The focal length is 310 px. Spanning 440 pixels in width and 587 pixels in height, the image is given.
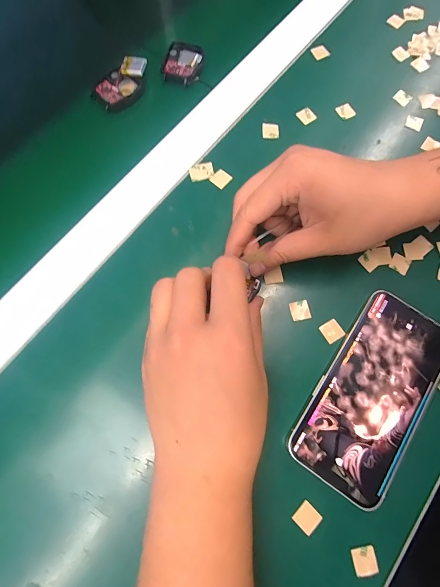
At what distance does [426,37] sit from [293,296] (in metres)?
0.328

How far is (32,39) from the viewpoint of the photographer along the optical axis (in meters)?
1.009

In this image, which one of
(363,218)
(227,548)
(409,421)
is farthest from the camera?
(409,421)

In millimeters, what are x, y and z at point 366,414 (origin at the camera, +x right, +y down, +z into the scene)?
(104, 86, 218)

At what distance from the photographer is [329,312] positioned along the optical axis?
0.809 feet

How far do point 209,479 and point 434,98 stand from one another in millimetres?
393

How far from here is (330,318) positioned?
245 mm

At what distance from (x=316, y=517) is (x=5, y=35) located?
1452 millimetres

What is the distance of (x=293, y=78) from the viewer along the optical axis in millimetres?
309

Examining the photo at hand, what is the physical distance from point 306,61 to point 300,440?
0.357 m

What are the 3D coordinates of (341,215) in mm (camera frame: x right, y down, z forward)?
(77, -50, 195)

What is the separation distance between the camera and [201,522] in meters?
0.159

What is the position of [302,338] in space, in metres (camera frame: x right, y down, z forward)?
(0.065, 0.035, 0.242)

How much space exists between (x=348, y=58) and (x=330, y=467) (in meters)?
0.385

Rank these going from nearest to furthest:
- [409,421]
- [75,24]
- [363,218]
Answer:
1. [363,218]
2. [409,421]
3. [75,24]

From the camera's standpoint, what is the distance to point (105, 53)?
1093mm

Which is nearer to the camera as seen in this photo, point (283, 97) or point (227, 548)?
point (227, 548)

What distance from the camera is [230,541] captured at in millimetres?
160

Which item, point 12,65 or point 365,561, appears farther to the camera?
point 12,65

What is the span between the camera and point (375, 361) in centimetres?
22.9

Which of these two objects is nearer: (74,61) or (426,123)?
(426,123)

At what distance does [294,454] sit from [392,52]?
0.402 m

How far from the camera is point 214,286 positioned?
176mm
